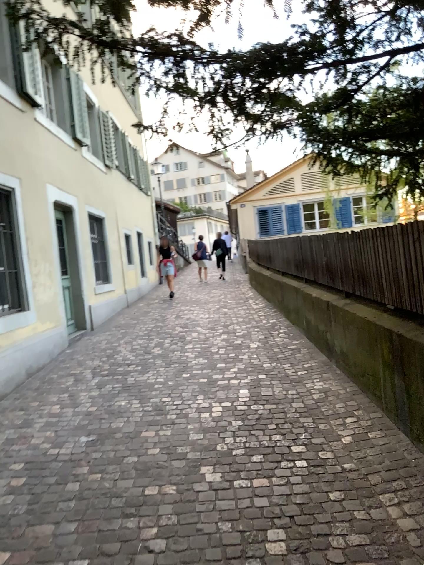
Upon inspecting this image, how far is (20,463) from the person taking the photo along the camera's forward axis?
3.18 meters

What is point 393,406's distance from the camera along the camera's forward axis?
3301 mm

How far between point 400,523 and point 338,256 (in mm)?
2630

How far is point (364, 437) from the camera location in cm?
318

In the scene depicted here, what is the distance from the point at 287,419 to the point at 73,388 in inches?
89.6

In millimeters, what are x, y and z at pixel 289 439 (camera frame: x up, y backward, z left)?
(-1136, -3277, -546)

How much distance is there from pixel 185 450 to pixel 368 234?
2.10 m

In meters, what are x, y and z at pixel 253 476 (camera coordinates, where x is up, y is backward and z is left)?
(-1.20, -2.82, -0.26)

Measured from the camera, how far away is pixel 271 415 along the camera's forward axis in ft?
12.3

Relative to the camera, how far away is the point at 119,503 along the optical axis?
2.65 metres

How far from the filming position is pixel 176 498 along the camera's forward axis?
2645 mm

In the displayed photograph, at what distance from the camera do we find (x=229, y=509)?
8.22ft

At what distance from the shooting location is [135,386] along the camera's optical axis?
4711 mm

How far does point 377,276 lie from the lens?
3.59m

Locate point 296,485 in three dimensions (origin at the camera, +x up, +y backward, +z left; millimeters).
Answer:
(-1199, -2691, -486)

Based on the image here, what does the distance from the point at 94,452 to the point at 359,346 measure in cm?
227

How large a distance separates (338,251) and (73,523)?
10.4ft
